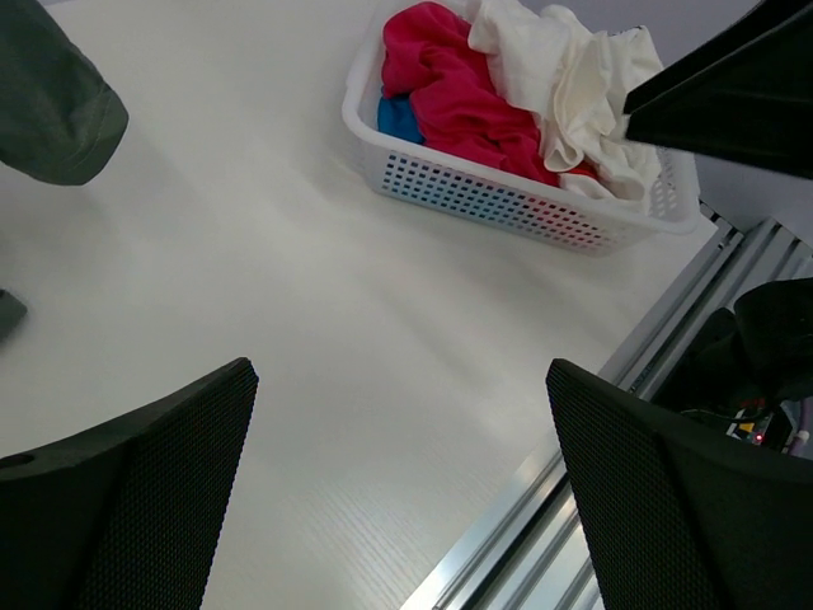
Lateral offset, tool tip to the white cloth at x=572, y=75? Should be 5.8 in to the right.
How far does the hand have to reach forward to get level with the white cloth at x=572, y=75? Around 14.4 in to go.
